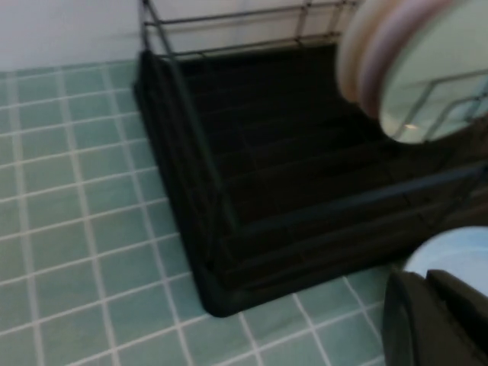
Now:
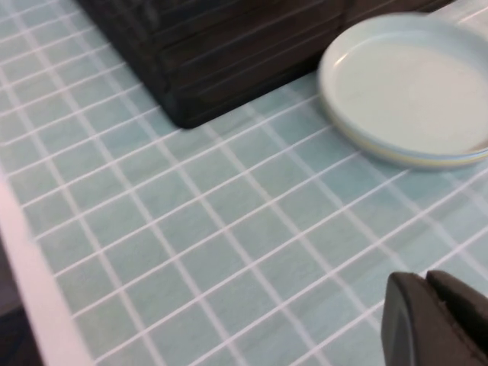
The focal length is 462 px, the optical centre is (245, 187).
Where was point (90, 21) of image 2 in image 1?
[135, 134]
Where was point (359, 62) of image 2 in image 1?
hidden
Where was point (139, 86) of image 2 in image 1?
[176, 236]
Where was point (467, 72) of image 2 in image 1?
out of view
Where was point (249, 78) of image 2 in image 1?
[307, 266]
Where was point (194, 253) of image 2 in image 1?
out of view
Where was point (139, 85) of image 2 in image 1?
[175, 235]
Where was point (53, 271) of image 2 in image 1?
out of view
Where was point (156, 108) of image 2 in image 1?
[188, 274]
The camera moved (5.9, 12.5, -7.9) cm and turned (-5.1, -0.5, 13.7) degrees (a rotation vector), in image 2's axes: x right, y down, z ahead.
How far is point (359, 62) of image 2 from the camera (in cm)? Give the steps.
Match in image 1: hidden, so can't triangulate
Depth ~ 47.2 cm
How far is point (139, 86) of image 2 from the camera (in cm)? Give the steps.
Match in image 1: (176, 236)
Lens distortion: small
With the camera's turn undone = (176, 236) rotated by (5.1, 0.5, -13.7) degrees = (189, 209)
Shift in y = 209 - 86 = 123 px
Pixels from centre = 209 - 187 = 22 px
Depth = (focal length * move down - pixels from centre * move ahead) / shift = (462 * 12.5 - 22 * (-7.9)) / 123 = (5775 - (-173.8)) / 123 = 5948.8 / 123 = 48.4 cm
